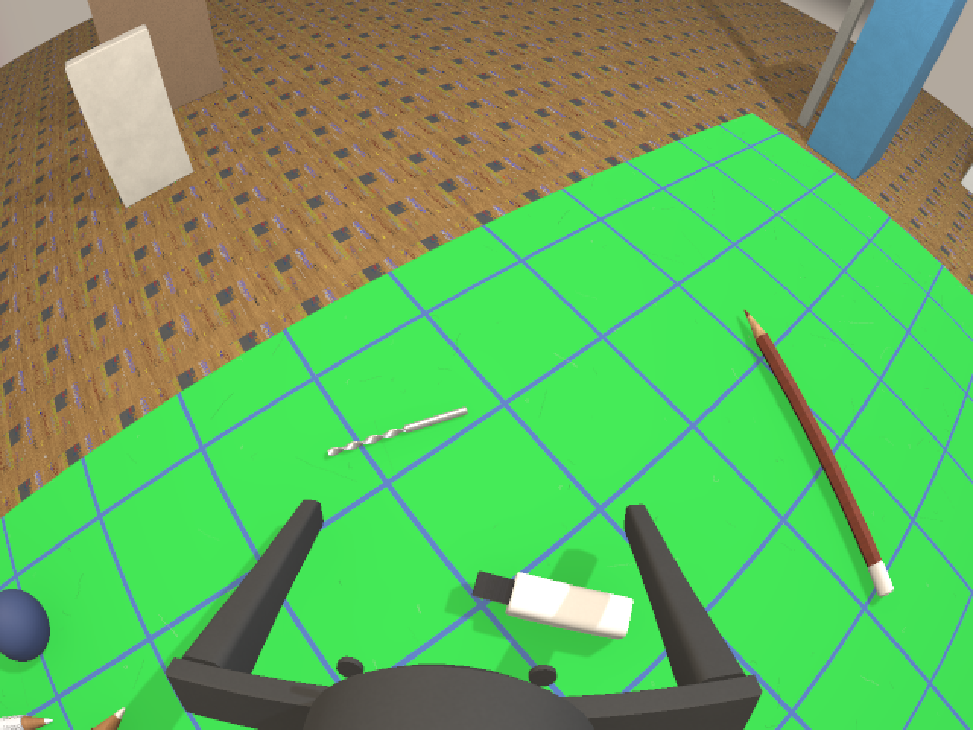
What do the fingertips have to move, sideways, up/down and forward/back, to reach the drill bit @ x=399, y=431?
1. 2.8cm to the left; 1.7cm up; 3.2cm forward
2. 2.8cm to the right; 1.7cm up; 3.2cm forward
1. 2.8cm to the left; 1.7cm up; 3.2cm forward
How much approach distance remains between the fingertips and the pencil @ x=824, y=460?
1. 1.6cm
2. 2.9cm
2. 2.9cm
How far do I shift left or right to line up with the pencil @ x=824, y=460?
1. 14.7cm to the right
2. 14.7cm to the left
1. 14.7cm to the right
